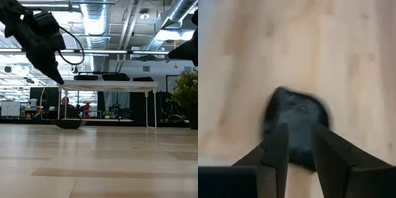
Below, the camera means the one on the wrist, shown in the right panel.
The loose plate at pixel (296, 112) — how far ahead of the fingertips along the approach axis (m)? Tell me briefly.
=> Roughly 0.115 m ahead of the tips.
